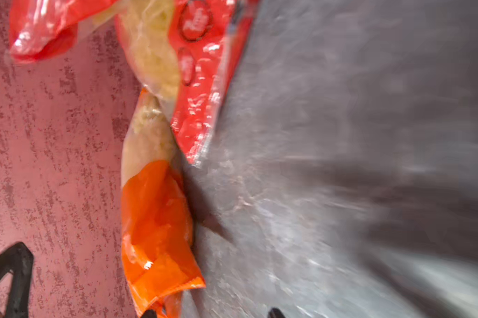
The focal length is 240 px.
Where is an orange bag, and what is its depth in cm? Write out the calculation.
Location: (161, 269)
Edge pixels: (124, 269), (193, 255)
Size in the image = √((193 − 124)² + (269 − 255)²) = 70 px
True size ≈ 6.4 cm
Distance = focal length × true size ÷ size in the image = 240 × 6.4 ÷ 70 = 21.9 cm
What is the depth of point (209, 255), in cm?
24.2
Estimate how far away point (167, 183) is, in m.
0.261
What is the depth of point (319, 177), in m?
0.112
